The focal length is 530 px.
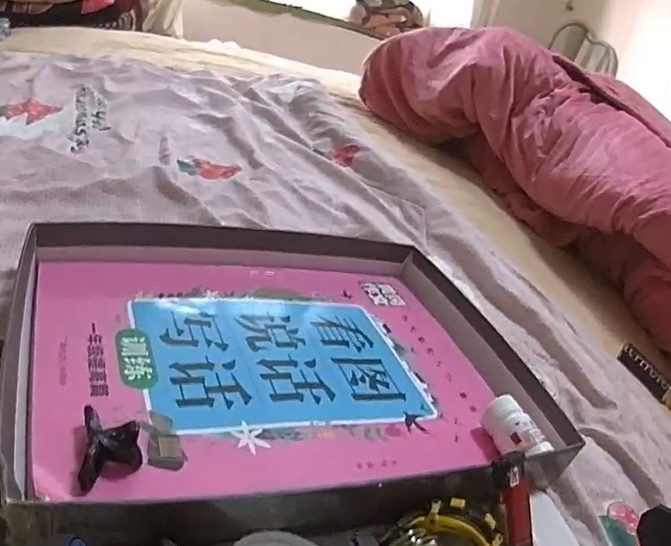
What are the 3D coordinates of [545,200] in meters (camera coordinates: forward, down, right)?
(0.834, -0.135, 0.350)

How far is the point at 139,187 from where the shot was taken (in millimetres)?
470

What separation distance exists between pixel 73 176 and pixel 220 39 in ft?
8.57

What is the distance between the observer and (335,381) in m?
0.30

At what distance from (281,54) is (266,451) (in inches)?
117.78

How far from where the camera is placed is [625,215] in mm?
639

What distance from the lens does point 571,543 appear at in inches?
9.75

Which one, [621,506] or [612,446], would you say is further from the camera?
[612,446]

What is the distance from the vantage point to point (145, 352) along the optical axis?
0.900 feet

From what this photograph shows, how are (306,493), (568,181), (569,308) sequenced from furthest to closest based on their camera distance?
(568,181) → (569,308) → (306,493)

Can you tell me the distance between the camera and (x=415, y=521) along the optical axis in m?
0.22

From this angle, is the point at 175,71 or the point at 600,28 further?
the point at 600,28

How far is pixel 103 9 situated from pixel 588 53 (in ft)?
9.48

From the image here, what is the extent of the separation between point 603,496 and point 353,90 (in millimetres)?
1333

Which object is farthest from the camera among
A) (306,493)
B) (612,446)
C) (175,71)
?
(175,71)

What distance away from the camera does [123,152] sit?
1.746ft

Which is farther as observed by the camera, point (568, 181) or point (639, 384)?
point (568, 181)

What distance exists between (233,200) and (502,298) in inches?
10.89

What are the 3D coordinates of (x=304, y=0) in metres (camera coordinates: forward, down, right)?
(3.401, -1.933, -0.112)

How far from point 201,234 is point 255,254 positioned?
45mm

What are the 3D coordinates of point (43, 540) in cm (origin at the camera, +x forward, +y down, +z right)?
(15.1, 9.3, -10.4)

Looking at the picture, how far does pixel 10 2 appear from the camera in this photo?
1424 millimetres

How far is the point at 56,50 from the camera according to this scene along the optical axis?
1124 millimetres
